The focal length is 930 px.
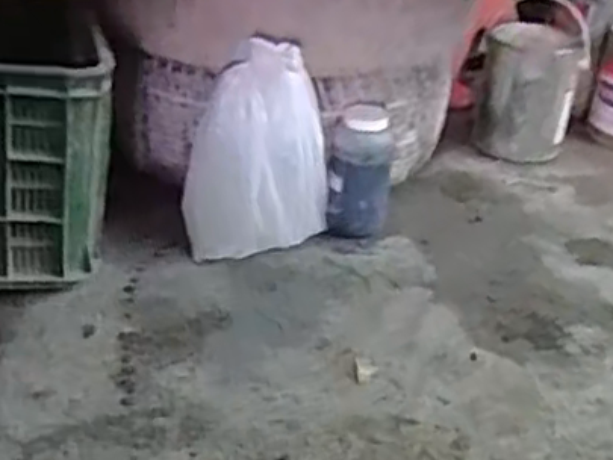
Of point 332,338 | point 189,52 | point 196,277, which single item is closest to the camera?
point 332,338

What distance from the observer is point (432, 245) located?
1465 mm

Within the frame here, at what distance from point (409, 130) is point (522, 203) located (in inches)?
9.80

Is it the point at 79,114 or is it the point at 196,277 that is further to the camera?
the point at 196,277

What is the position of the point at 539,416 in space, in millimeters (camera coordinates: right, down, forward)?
(280, 225, 1115)

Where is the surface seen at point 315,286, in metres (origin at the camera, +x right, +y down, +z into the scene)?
(0.013, 0.084, 1.375)

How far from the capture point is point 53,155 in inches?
48.54

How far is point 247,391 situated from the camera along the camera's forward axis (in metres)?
1.130

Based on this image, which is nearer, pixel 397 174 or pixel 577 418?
pixel 577 418

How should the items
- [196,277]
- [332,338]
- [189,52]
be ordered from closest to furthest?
[332,338] → [196,277] → [189,52]

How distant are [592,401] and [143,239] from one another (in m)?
0.720

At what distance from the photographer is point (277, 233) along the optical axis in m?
1.440

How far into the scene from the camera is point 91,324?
1.274m

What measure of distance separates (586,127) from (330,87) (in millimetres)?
662

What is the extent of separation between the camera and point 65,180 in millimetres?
1242

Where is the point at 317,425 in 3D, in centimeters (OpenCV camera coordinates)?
(1.3, 23.1, 108.7)

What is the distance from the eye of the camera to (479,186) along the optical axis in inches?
66.61

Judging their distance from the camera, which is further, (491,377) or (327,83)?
(327,83)

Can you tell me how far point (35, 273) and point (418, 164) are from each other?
69.7cm

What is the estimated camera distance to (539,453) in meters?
1.064

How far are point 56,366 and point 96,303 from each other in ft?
0.515

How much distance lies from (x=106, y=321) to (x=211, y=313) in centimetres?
14.5

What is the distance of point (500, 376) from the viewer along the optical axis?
46.60 inches
